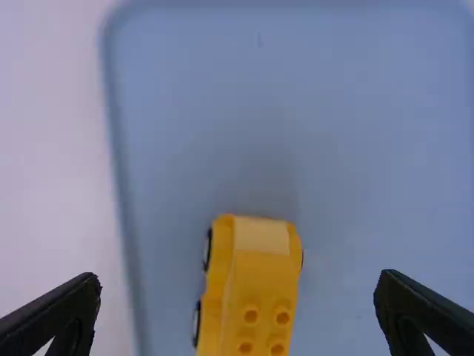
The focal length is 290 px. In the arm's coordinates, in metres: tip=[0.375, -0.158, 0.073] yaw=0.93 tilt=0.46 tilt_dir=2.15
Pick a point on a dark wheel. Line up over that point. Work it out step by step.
Dark wheel: pixel (196, 317)
Spot straight below the gripper: (217, 235)
Offset right in the image ≈ -0.014 m
Offset up in the image ≈ -0.059 m
Image right, in the arm's axes = (cos(yaw), sin(yaw)) = (cos(0.93), sin(0.93)) = (0.598, 0.802)
Image up, in the arm's axes = (-sin(yaw), cos(yaw)) = (-0.802, 0.598)
Move = offset right * image right + offset up * image up = -0.014 * (0.598, 0.802) + (-0.059) * (-0.802, 0.598) = (0.039, -0.047) m
New position = tip + move = (0.375, -0.158) + (0.039, -0.047) = (0.414, -0.205) m
Length of the move = sqrt(0.039^2 + (-0.047)^2) = 0.061 m
Lined up to begin with (within 0.02 m)? 0.061 >= 0.02, so no
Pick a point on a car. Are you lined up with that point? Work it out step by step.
Car: pixel (252, 262)
Spot straight below the gripper: (217, 235)
Offset right in the image ≈ 0.016 m
Offset up in the image ≈ -0.009 m
Image right, in the arm's axes = (cos(yaw), sin(yaw)) = (cos(0.93), sin(0.93)) = (0.598, 0.802)
Image up, in the arm's axes = (-sin(yaw), cos(yaw)) = (-0.802, 0.598)
Move = offset right * image right + offset up * image up = 0.016 * (0.598, 0.802) + (-0.009) * (-0.802, 0.598) = (0.017, 0.007) m
New position = tip + move = (0.375, -0.158) + (0.017, 0.007) = (0.392, -0.151) m
Length of the move = sqrt(0.017^2 + 0.007^2) = 0.018 m
Lined up (within 0.02 m)? 0.018 < 0.02, so yes
